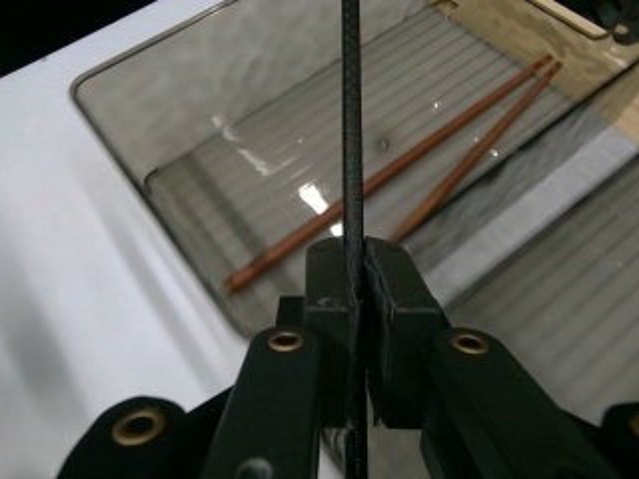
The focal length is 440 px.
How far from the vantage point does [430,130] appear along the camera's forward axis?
0.264m

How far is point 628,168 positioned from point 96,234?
0.302 metres

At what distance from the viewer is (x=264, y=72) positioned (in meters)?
0.264

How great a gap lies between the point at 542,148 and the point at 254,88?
0.548 feet

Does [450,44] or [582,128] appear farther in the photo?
[450,44]

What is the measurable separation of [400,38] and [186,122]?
0.159m

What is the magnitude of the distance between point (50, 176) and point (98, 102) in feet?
0.291

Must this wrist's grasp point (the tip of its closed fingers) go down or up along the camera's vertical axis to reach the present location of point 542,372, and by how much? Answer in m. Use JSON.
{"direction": "down", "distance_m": 0.054}

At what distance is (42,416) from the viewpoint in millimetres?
201

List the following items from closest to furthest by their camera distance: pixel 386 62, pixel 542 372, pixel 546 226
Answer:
pixel 542 372
pixel 546 226
pixel 386 62

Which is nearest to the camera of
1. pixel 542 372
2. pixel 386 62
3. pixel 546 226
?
pixel 542 372

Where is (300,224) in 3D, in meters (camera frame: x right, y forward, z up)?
(-0.011, 0.240, 0.008)

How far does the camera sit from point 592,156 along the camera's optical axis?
25.2 centimetres

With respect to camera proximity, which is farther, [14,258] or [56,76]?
[56,76]

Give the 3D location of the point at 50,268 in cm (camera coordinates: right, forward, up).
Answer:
(-15.0, 23.7, -1.6)

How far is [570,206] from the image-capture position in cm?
23.7

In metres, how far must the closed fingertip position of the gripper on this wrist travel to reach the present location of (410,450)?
0.116

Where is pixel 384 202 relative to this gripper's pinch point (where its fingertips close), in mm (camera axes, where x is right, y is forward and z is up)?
(30, 131, 27)

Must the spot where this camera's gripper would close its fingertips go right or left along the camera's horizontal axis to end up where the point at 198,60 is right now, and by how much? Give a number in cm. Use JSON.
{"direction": "left", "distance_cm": 7.1}

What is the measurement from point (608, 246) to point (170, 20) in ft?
1.078

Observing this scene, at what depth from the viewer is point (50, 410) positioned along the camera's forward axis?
20.2 cm

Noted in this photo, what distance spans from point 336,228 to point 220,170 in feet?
0.265

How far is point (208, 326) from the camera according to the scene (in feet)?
0.713

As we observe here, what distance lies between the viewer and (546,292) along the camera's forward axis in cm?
21.6

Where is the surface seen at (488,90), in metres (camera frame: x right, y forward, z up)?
(0.107, 0.277, 0.094)

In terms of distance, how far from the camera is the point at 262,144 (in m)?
0.267
